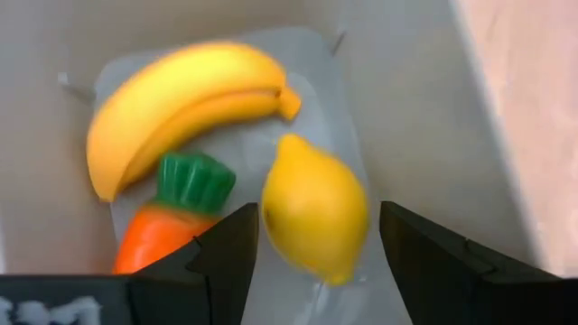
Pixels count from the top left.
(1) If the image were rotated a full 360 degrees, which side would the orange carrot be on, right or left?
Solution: Left
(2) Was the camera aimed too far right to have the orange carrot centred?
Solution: Yes
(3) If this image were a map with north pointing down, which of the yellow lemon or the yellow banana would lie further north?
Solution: The yellow lemon
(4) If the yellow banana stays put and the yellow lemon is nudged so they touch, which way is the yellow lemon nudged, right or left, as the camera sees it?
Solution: Left
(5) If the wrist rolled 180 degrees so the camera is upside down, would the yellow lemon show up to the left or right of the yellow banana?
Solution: Left
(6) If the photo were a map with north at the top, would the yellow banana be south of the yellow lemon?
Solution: No
